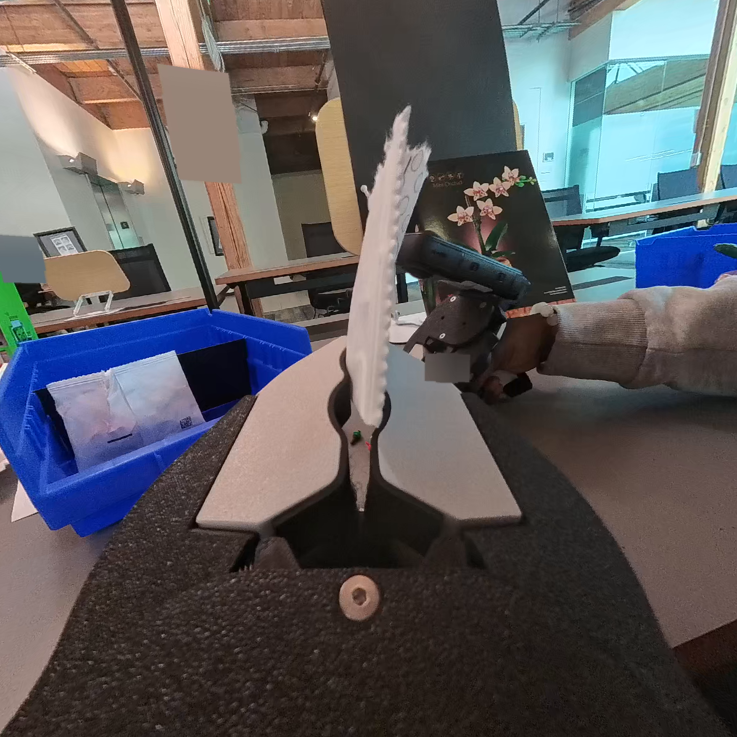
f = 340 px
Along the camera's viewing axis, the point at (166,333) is 18.5 inches out.
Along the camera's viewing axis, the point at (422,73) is 20.7 inches out.
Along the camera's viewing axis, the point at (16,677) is 6.3 inches out.
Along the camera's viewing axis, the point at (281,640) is 1.8 inches out.
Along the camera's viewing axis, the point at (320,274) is 79.9 inches out.
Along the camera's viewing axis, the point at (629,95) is 177.3 inches out.
